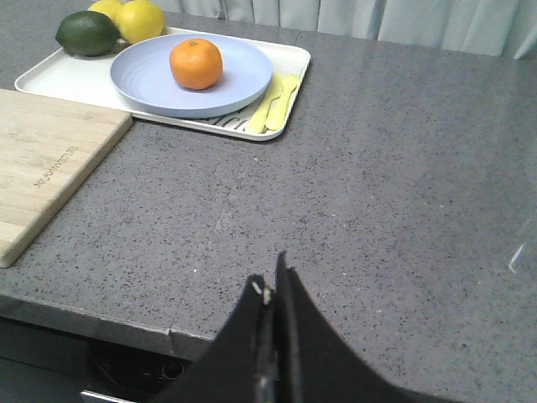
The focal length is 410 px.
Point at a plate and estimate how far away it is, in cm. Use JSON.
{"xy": [140, 73], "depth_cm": 61.2}
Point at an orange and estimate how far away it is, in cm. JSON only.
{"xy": [196, 65], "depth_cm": 54.7}
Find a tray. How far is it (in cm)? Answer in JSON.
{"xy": [64, 75], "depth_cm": 60.6}
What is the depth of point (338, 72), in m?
0.662
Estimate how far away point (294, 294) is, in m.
0.098
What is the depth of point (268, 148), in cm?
50.8
